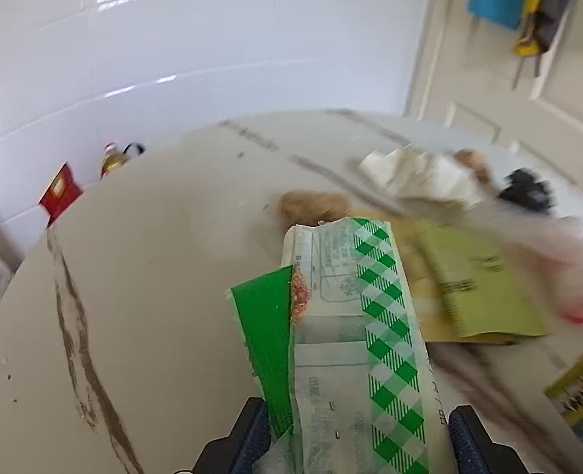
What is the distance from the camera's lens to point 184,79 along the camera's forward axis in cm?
112.9

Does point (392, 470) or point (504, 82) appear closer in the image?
point (392, 470)

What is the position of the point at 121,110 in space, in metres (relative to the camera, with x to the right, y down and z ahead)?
(-0.563, -0.431, 1.091)

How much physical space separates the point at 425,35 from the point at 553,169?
0.769m

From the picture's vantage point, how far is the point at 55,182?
1064 mm

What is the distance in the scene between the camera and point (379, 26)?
4.130 ft

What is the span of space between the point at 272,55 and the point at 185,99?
323 mm

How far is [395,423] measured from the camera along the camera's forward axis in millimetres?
94

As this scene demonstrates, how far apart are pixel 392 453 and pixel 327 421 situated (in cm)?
2.1

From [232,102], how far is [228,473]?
1309mm

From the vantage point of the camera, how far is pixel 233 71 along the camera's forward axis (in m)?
1.183

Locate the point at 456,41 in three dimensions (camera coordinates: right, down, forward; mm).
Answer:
(549, -762, 1164)

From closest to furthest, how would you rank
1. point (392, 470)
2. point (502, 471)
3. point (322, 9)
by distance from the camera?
point (502, 471), point (392, 470), point (322, 9)

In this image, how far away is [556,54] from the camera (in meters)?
0.803

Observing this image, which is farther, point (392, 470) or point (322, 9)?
point (322, 9)

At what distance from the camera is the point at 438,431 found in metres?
0.091

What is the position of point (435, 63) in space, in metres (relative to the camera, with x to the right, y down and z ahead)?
(0.520, -0.716, 1.301)

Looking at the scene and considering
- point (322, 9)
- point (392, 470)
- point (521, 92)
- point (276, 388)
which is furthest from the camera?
point (322, 9)

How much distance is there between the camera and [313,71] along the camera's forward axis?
1294 mm

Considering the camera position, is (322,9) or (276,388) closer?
(276,388)

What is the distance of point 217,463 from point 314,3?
4.488 ft

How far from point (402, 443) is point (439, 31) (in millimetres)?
1524

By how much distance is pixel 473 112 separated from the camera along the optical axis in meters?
1.188
